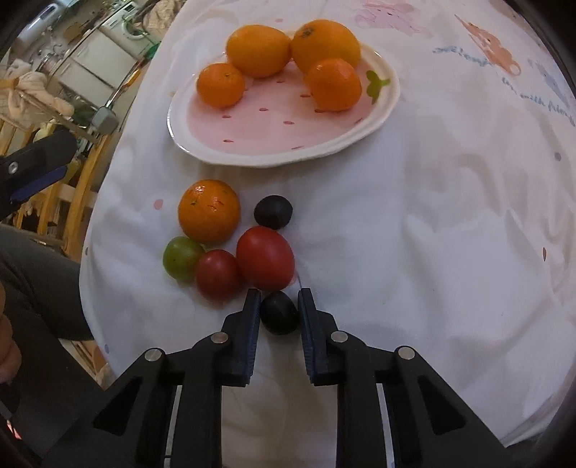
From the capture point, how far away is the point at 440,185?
11.2 centimetres

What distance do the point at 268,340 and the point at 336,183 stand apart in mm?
103

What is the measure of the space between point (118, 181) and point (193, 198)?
0.121 metres

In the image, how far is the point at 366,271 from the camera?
11.7 cm

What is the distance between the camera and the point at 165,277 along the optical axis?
0.148 metres

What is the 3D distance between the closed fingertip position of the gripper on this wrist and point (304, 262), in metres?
0.027

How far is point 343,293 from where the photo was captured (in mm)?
118

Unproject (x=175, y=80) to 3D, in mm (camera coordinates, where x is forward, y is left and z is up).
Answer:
(185, 118, 183)

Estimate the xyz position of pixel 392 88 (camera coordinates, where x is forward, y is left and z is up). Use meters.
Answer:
(0.118, -0.083, 0.110)

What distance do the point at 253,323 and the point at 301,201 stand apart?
0.080 m

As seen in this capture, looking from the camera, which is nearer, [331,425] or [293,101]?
[331,425]

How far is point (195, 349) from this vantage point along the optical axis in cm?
7.0

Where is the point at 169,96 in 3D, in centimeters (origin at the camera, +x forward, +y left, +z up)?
(18.0, 11.8, 15.3)

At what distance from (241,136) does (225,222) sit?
0.255ft

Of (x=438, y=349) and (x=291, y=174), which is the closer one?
(x=438, y=349)

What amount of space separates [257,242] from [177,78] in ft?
0.735

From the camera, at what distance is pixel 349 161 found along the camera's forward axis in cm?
13.2

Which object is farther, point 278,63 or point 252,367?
point 278,63

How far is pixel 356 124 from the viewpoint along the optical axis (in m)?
0.129

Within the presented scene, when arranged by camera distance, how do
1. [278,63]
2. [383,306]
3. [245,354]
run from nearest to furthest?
[245,354] → [383,306] → [278,63]

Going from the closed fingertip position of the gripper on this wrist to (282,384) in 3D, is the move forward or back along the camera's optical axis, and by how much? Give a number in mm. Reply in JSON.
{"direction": "back", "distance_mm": 23}

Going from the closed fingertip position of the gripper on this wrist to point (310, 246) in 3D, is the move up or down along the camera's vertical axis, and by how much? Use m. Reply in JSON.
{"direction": "up", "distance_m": 0.033}

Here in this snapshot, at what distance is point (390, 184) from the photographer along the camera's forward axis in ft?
0.407

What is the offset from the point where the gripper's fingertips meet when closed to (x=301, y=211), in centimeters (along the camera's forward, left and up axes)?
(0.7, -1.2, 5.4)

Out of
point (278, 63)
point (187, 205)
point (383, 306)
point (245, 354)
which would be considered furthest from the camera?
point (278, 63)

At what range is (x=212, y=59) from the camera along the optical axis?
0.174m

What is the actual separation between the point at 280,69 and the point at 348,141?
0.121 meters
